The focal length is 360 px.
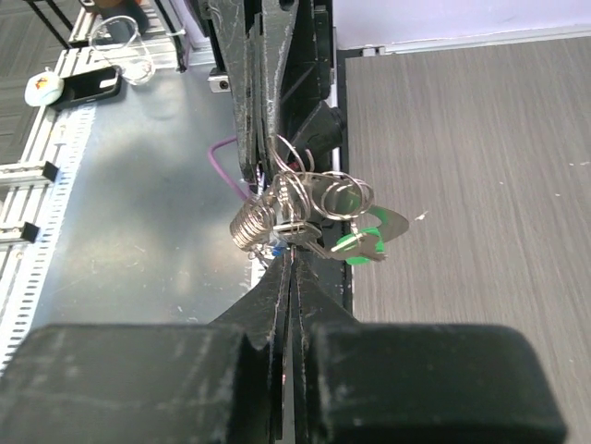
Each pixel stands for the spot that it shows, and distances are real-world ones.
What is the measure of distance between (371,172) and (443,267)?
17.4cm

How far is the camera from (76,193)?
618 mm

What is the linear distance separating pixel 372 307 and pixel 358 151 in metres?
0.243

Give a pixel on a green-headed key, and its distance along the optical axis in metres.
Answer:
[362,245], 0.166 metres

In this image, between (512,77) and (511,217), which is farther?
(512,77)

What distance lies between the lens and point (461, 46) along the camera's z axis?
628 millimetres

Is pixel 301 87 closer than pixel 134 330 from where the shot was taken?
No

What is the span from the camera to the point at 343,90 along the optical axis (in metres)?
0.623

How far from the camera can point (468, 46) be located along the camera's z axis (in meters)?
0.623

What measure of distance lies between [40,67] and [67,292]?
2083 millimetres

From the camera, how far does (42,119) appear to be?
0.703 metres

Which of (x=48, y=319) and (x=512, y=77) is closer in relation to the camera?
(x=48, y=319)

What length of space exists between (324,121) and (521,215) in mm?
302

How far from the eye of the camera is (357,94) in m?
0.615

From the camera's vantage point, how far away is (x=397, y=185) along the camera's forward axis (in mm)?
536

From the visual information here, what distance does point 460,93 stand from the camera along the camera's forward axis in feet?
1.921

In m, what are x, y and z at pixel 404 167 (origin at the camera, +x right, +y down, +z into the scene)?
(0.163, -0.081, 0.546)

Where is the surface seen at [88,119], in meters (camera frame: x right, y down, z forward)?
(-0.398, -0.194, 0.683)
